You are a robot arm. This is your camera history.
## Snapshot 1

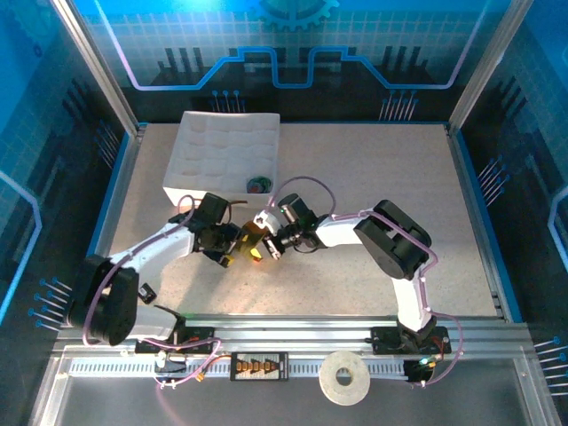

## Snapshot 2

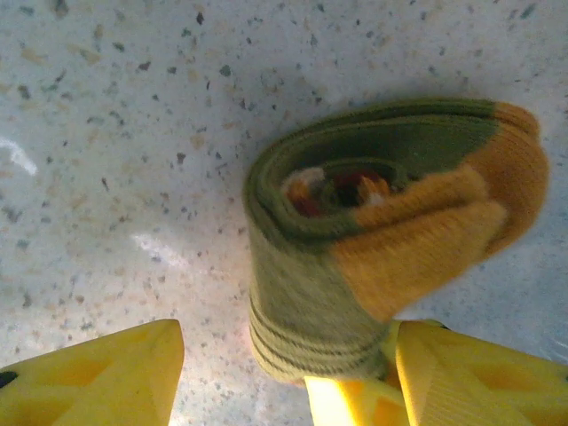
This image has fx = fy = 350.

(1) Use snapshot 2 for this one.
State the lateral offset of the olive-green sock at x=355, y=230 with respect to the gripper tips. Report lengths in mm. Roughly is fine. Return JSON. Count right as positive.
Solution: {"right_mm": 16}
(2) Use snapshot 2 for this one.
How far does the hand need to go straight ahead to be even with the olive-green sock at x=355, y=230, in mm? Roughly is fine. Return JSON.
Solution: {"value_mm": 5}
